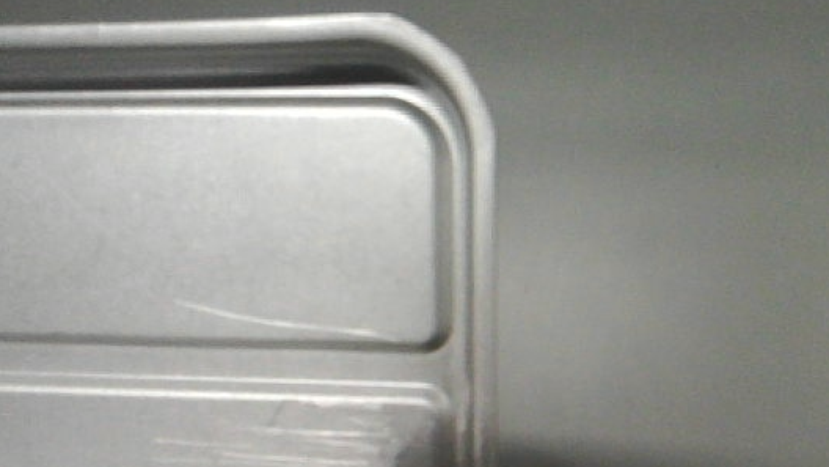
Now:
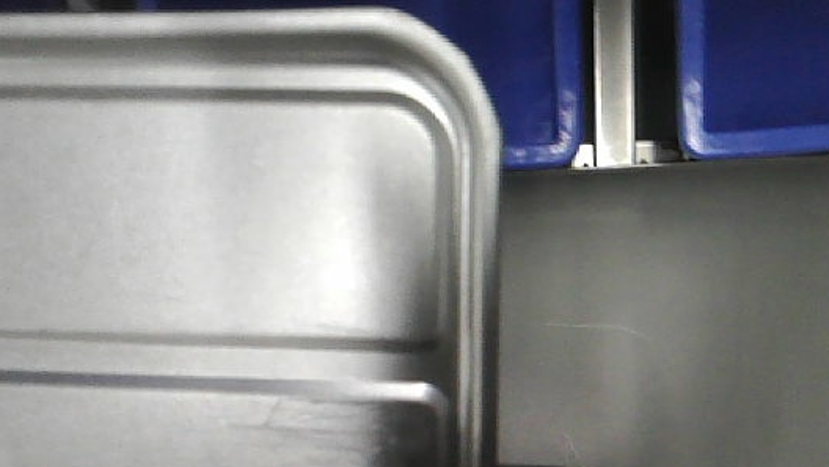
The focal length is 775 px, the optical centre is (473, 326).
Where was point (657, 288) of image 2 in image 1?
[686, 321]
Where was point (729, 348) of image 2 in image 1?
[759, 382]
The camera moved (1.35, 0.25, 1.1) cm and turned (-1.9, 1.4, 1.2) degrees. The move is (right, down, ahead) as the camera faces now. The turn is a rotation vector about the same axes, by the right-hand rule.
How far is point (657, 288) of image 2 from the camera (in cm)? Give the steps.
In image 1: (686, 321)
Lens distortion: small
Corrected for the turn = (686, 321) rotated by (1.9, -1.4, -1.2) degrees = (666, 291)
Disparity in x = 666 - 657 = 9 px, too small to triangulate
Estimated depth ~ 94.5 cm
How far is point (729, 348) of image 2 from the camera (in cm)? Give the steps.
In image 1: (759, 382)
Lens distortion: small
Corrected for the turn = (759, 382) rotated by (1.9, -1.4, -1.2) degrees = (738, 350)
Disparity in x = 738 - 729 = 9 px, too small to triangulate
Estimated depth ~ 93.9 cm
